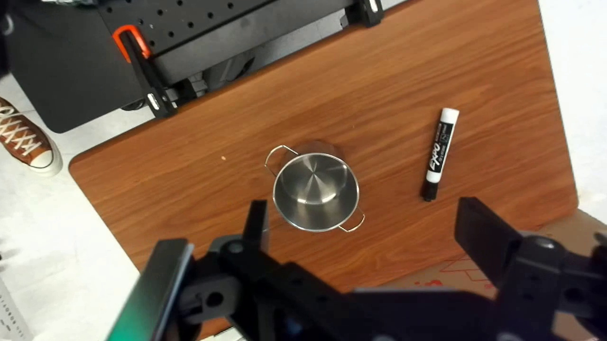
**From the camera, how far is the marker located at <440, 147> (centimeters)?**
Around 43.8cm.

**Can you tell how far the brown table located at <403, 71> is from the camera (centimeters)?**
Around 41.6cm.

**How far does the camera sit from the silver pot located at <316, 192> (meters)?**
Around 0.460m.

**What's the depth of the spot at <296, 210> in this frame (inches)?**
Around 17.2in.

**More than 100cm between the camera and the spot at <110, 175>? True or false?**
False.

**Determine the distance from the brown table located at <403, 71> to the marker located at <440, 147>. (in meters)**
Around 0.106m.

